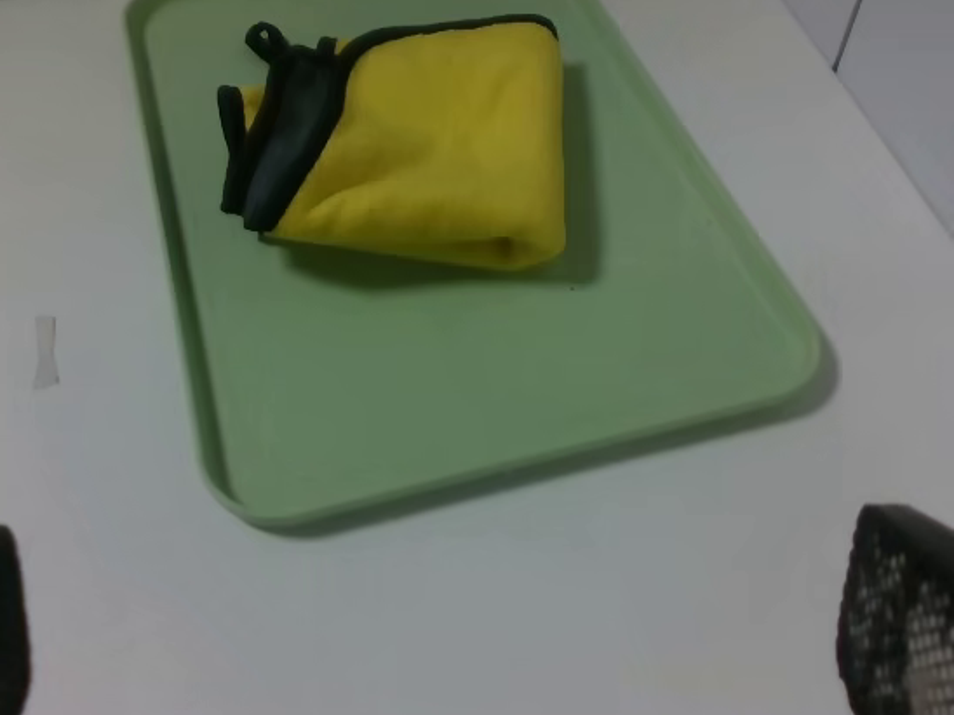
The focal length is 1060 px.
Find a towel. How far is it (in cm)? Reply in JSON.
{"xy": [423, 145], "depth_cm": 50.3}
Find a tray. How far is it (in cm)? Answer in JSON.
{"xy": [502, 392], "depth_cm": 45.9}
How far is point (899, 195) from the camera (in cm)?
53.6
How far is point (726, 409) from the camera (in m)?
0.45
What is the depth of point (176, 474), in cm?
43.4
